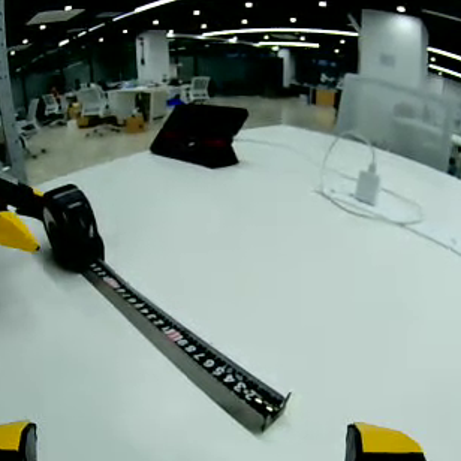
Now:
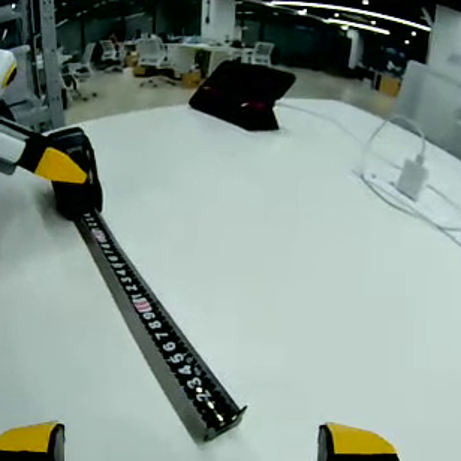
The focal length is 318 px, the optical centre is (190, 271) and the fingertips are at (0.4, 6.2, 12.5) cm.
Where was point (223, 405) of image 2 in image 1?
[269, 398]
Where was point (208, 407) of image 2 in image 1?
[258, 403]
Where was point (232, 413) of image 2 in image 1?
[279, 402]
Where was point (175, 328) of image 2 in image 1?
[209, 348]
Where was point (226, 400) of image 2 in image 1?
[271, 393]
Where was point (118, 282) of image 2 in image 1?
[145, 319]
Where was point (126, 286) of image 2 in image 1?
[153, 322]
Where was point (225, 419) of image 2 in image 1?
[274, 409]
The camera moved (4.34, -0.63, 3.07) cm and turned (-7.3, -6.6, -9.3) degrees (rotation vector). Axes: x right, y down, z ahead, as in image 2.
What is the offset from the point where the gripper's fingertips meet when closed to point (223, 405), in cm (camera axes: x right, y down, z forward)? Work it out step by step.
Same point in image 1: (269, 398)
Lens distortion: large, but it has little effect on this depth
With the camera's turn undone = (269, 398) rotated by (7.3, 6.6, 9.3) degrees = (286, 370)
Shift in x = 286 - 223 = 63 px
Pixels from centre = 286 - 190 = 96 px
Depth = (focal length * move right - pixels from centre * move ahead) / shift = (318 * 4.34 - 96 * 3.07) / 63 = (1380.12 - 294.72) / 63 = 1085.4 / 63 = 17.2 cm
Right of the camera: about 1.9 cm
Down from the camera: about 7.7 cm
From the fingertips = (right, down, depth) - fingertips = (1.9, 7.7, 17.2) - (0.4, 6.2, 12.5) = (1.5, 1.5, 4.7) cm
Between the fingers? no
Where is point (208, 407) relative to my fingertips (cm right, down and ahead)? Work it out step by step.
Same point in image 1: (258, 403)
Lens distortion: large, but it has little effect on this depth
With the camera's turn undone = (258, 403) rotated by (7.3, 6.6, 9.3) degrees = (274, 372)
Shift in x = 274 - 208 = 66 px
Pixels from centre = 274 - 190 = 84 px
Depth = (focal length * move right - pixels from centre * move ahead) / shift = (318 * 4.34 - 84 * 3.07) / 66 = (1380.12 - 257.88) / 66 = 1122.24 / 66 = 17.0 cm
Right of the camera: about 1.0 cm
Down from the camera: about 7.8 cm
From the fingertips = (right, down, depth) - fingertips = (1.0, 7.8, 17.0) - (0.4, 6.2, 12.5) = (0.6, 1.6, 4.5) cm
Between the fingers? no
